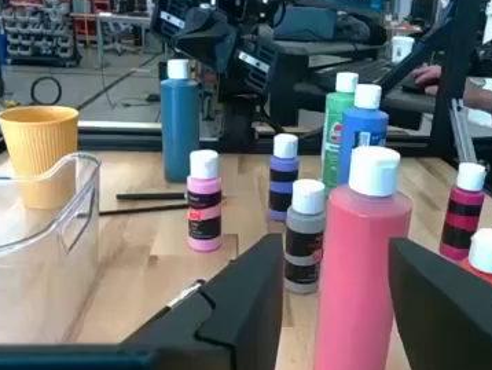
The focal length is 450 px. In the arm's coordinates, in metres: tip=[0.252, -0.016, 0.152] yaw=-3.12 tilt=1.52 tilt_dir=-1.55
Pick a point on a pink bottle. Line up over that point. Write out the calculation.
Pink bottle: at (202, 183)
Spot straight below the gripper: below the picture
Gap right in the picture ≈ -0.094 m
Gap up in the picture ≈ 0.301 m
Picture right, in the arm's axes = (cos(yaw), sin(yaw)) = (cos(-3.12), sin(-3.12)) = (-1.000, -0.022)
Picture up, in the arm's axes = (-sin(yaw), cos(yaw)) = (0.022, -1.000)
Move = gap right · picture right + gap up · picture up = -0.094 · (-1.000, -0.022) + 0.301 · (0.022, -1.000) = (0.101, -0.299) m
New position = tip + move = (0.252, -0.016) + (0.101, -0.299) = (0.353, -0.315) m
Length of the move = √(0.101² + (-0.299)²) = 0.316 m
Lined up before the move (within 0.02 m)? 0.316 ≥ 0.02, so no
